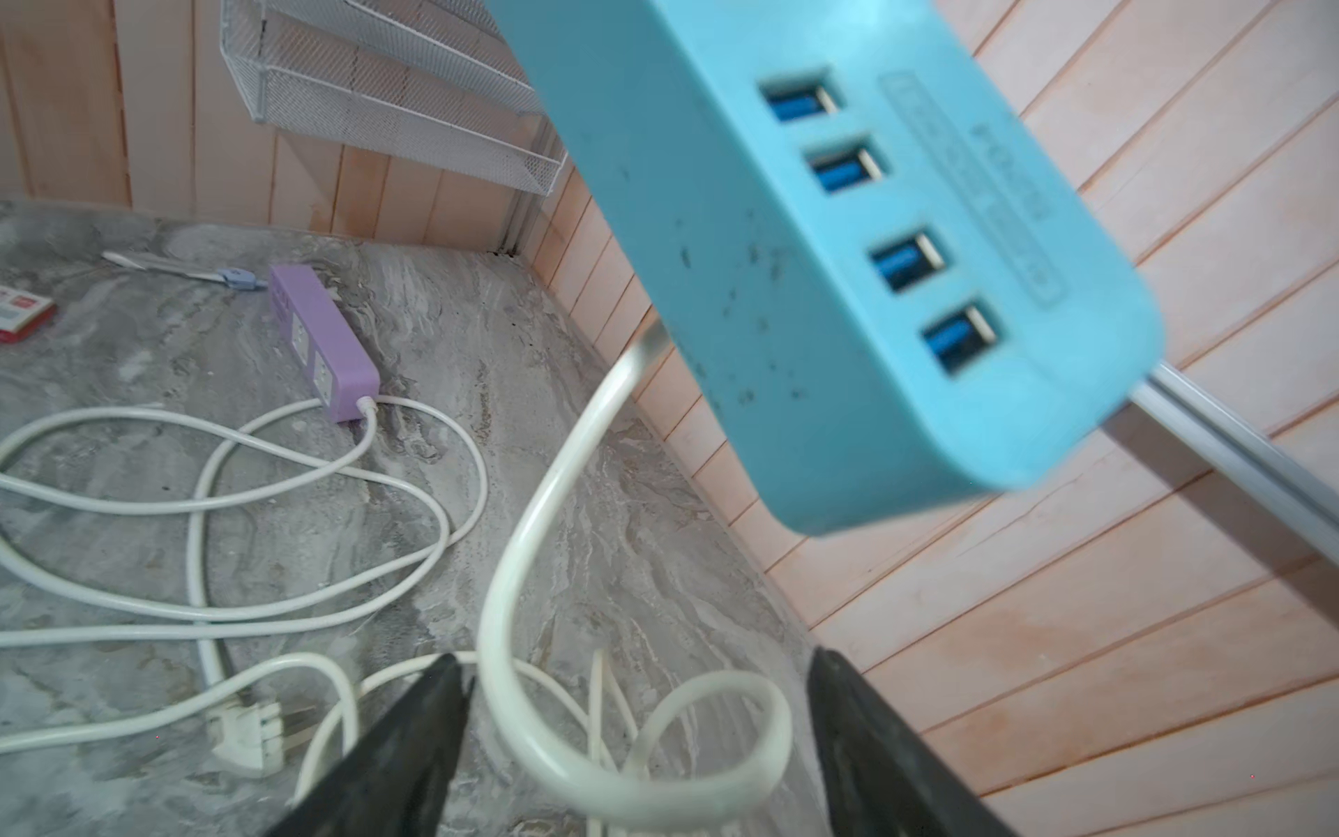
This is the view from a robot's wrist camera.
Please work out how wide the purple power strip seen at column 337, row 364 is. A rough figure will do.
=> 5 cm
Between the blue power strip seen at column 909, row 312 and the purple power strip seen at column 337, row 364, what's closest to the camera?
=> The blue power strip
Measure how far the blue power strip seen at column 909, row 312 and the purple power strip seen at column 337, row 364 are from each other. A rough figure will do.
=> 43 cm
